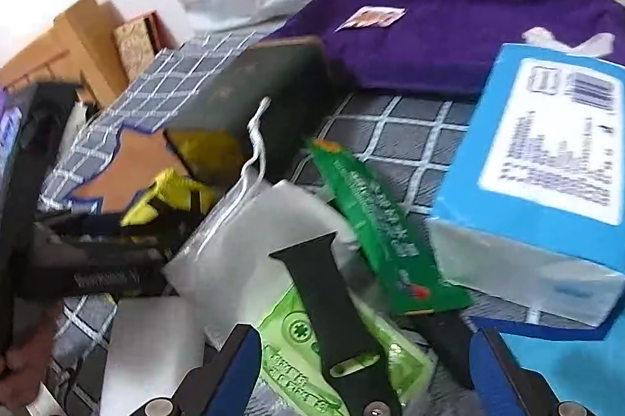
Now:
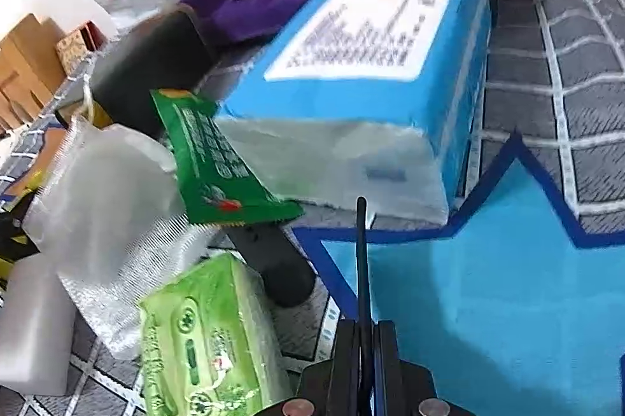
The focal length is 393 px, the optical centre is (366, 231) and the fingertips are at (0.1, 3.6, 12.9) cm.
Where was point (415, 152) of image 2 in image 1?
[610, 285]
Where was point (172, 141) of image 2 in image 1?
[342, 206]
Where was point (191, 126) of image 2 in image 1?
[364, 194]
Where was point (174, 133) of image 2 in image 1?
[344, 199]
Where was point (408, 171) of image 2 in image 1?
[595, 294]
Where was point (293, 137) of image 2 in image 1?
[509, 252]
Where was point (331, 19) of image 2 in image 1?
[525, 127]
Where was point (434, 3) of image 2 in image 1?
[613, 133]
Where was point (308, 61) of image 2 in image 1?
[520, 177]
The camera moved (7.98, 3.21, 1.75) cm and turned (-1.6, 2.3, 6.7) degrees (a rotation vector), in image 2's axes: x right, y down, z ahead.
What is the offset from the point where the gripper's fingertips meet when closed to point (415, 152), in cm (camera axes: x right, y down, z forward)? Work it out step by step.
Same point in image 1: (610, 285)
Lens distortion: too large to triangulate
Depth by eye ≈ 12.4 cm
Right of the camera = (x - centre x) * depth / focal length = (415 - 366) * 12.4 / 393 = 1.5 cm
Down from the camera = (y - centre y) * depth / focal length = (152 - 231) * 12.4 / 393 = -2.5 cm
From the fingertips = (right, down, depth) - fingertips = (1.5, -2.5, 12.4) - (0.1, 3.6, 12.9) = (1.4, -6.1, -0.5) cm
Between the fingers? no
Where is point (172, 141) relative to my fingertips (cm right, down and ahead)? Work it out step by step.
Same point in image 1: (342, 206)
Lens distortion: too large to triangulate
Depth by eye ≈ 18.0 cm
Right of the camera ≈ -9.9 cm
Down from the camera ≈ -4.6 cm
From the fingertips = (right, down, depth) - fingertips = (-9.9, -4.6, 18.0) - (0.1, 3.6, 12.9) = (-10.0, -8.2, 5.1) cm
Between the fingers? no
